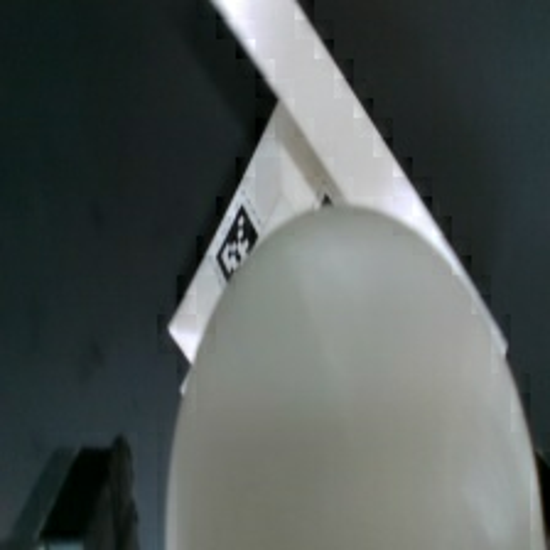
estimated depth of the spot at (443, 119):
190 millimetres
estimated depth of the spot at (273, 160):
181 millimetres
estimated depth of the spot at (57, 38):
191 millimetres
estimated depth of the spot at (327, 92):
161 millimetres
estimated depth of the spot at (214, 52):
190 millimetres
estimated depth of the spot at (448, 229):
195 millimetres
